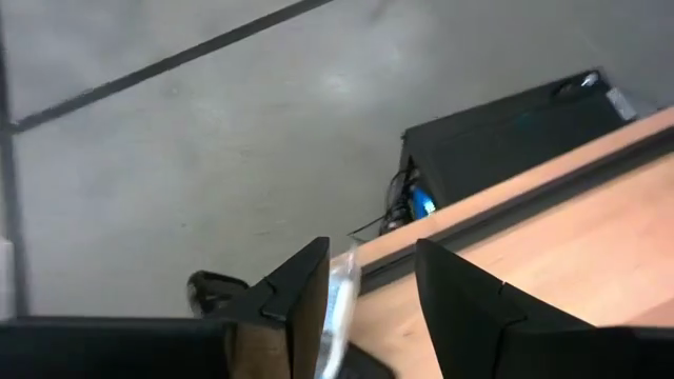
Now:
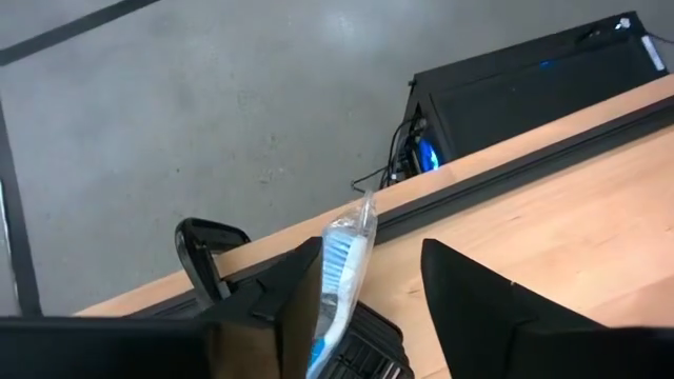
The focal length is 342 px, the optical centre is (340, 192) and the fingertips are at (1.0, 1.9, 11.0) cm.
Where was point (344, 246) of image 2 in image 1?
[337, 289]
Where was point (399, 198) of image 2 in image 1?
[395, 244]
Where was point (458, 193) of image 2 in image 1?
[449, 237]
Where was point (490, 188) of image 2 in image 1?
[476, 232]
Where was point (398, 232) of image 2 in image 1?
[393, 276]
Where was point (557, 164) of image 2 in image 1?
[535, 208]
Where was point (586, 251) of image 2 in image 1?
[562, 290]
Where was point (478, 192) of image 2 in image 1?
[466, 235]
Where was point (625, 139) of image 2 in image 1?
[592, 184]
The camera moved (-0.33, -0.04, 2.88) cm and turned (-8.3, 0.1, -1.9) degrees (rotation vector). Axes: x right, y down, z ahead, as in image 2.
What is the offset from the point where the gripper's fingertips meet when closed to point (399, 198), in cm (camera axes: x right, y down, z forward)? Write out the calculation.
Same point in image 1: (395, 244)
Lens distortion: small
Without the rotation = (395, 244) rotated by (8.3, -0.1, 1.9) degrees = (393, 196)
Shift in x = 393 - 399 = -6 px, too small to triangulate
Estimated depth ≈ 26.0 cm
Right of the camera = (x - centre x) × depth / focal length = (399 - 340) × 26.0 / 342 = 4.5 cm
Down from the camera = (y - centre y) × depth / focal length = (198 - 192) × 26.0 / 342 = 0.5 cm
Offset = (right, down, depth) - fingertips = (4.5, 0.5, 26.0) - (1.0, 1.9, 11.0) = (3.5, -1.4, 15.0) cm
Between the fingers? no
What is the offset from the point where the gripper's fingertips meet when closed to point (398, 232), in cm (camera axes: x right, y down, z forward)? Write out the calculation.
Same point in image 1: (393, 276)
Lens distortion: small
Without the rotation = (393, 276) rotated by (8.3, -0.1, 1.9) degrees = (389, 227)
Shift in x = 389 - 398 = -9 px, too small to triangulate
Estimated depth ≈ 25.2 cm
Right of the camera = (x - centre x) × depth / focal length = (398 - 340) × 25.2 / 342 = 4.3 cm
Down from the camera = (y - centre y) × depth / focal length = (232 - 192) × 25.2 / 342 = 2.9 cm
Offset = (right, down, depth) - fingertips = (4.3, 2.9, 25.2) - (1.0, 1.9, 11.0) = (3.3, 1.0, 14.2) cm
Between the fingers? no
